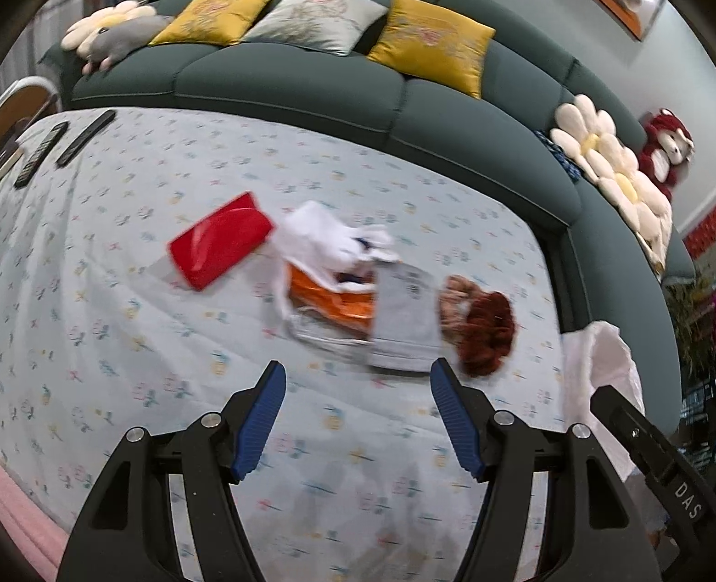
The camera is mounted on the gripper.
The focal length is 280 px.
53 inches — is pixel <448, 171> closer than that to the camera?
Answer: Yes
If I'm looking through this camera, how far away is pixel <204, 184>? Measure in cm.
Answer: 27.2 centimeters
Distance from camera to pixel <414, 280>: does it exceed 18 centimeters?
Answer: Yes
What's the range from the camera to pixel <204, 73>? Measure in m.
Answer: 0.562 meters
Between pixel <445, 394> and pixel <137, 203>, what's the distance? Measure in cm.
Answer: 34.2 centimeters
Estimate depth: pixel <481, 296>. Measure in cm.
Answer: 26.1 centimeters
